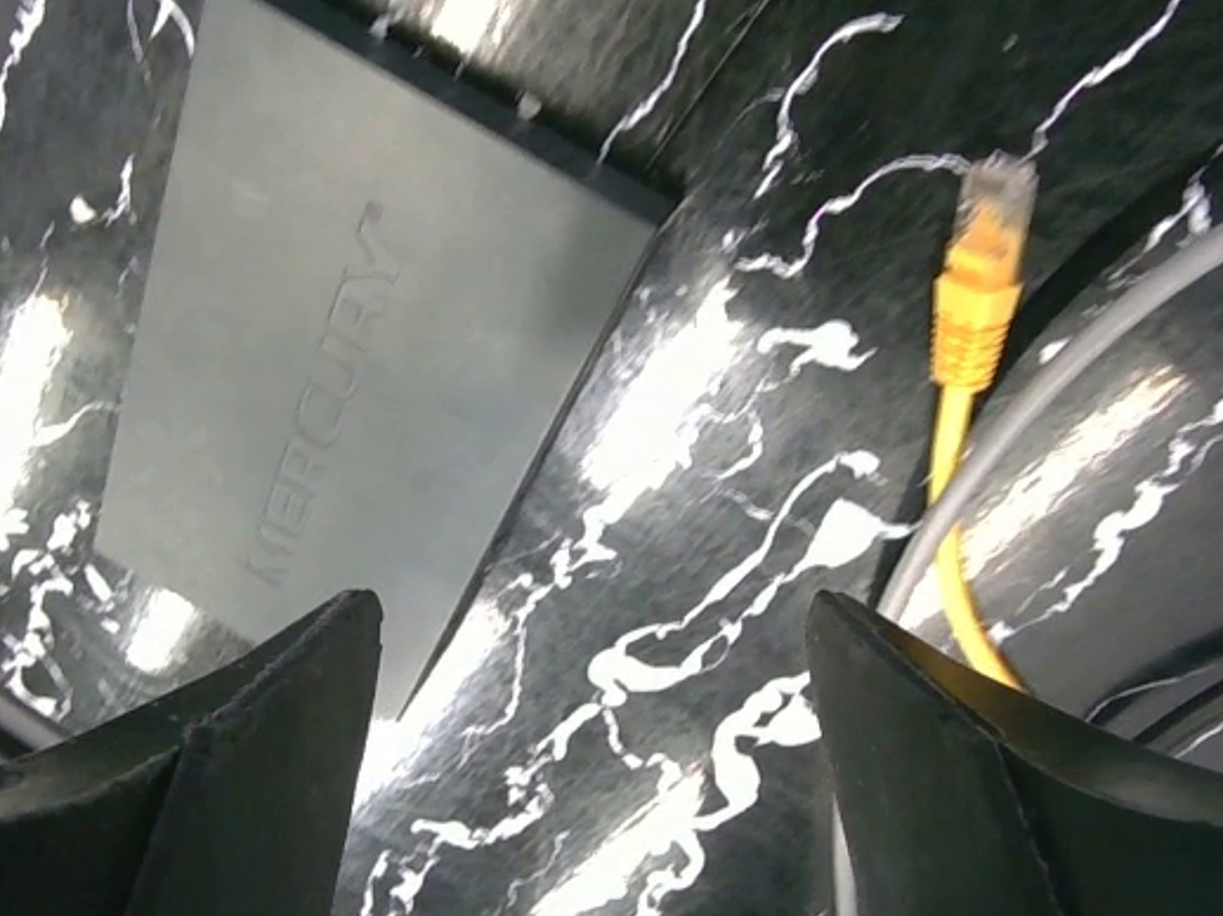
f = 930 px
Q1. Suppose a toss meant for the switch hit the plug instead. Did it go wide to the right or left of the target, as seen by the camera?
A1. right

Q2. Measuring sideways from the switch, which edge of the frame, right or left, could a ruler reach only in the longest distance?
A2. right

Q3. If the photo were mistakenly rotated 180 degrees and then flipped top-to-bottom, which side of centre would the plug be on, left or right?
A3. left

